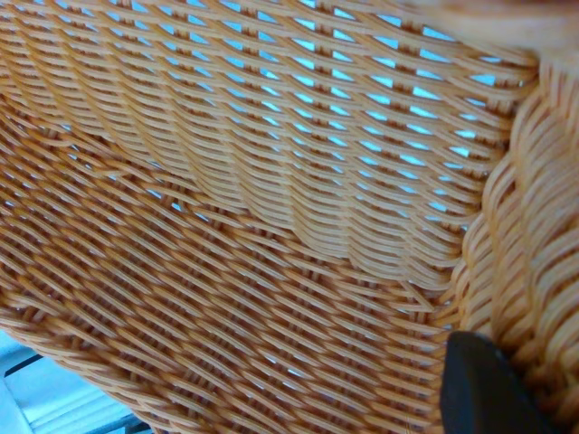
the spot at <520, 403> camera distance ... 94 mm
